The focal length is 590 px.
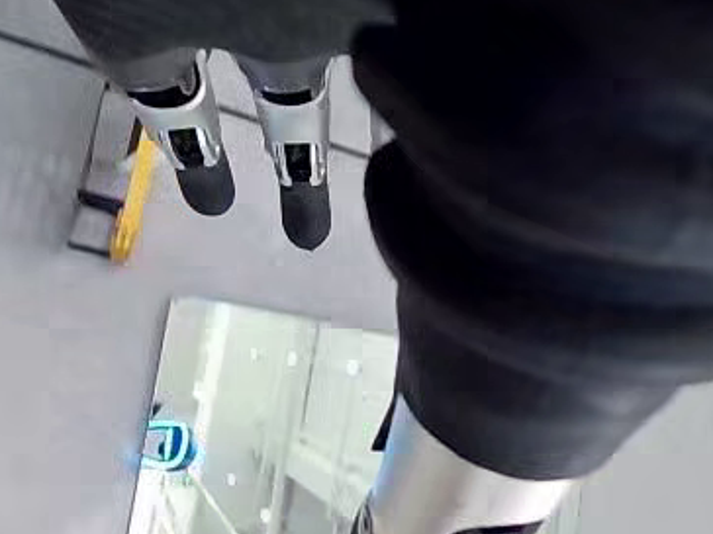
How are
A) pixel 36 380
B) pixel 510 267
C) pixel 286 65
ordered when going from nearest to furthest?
1. pixel 510 267
2. pixel 286 65
3. pixel 36 380

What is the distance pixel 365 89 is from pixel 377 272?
63.1 cm

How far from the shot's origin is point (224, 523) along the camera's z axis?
63.3 centimetres

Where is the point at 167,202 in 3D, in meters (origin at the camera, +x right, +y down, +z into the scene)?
(-0.184, -0.061, 0.595)

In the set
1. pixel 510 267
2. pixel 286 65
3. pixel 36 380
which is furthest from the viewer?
pixel 36 380

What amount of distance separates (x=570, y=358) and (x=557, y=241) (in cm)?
1.6

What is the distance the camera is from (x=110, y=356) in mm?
558

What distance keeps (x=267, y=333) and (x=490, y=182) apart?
0.60 metres

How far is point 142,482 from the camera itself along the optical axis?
570 mm

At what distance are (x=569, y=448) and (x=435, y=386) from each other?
34 millimetres

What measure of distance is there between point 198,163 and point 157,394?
465 mm

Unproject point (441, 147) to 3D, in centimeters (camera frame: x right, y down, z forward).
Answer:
(0.9, -1.3, 6.6)

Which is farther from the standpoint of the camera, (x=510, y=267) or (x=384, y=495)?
(x=384, y=495)

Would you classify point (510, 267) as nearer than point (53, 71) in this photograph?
Yes

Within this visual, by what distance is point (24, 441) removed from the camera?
0.52 meters

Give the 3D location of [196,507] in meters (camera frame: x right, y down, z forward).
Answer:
(-0.169, 0.257, 0.615)

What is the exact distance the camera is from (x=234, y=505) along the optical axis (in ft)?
2.10

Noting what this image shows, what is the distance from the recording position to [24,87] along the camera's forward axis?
546mm

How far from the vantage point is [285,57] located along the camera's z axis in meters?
0.10

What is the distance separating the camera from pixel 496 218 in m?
0.07

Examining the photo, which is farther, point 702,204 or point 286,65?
point 286,65

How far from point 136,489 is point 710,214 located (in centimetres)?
60.5

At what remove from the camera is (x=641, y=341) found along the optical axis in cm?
7.3
